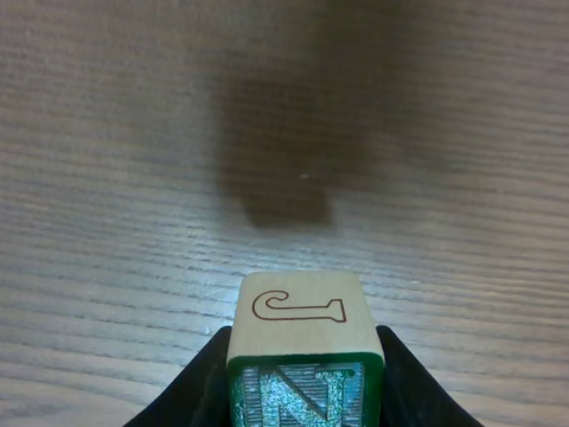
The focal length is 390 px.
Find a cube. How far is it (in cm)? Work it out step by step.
Location: (304, 355)
Edges: (229, 349), (381, 349)
Apparent size = 381 − 229 = 152 px
Physical size ≈ 2.9 cm
Distance = focal length × physical size ÷ apparent size = 390 × 2.9 ÷ 152 = 7.4 cm
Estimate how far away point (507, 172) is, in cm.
14.1
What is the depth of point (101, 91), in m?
0.130
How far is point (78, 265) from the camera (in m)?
0.140
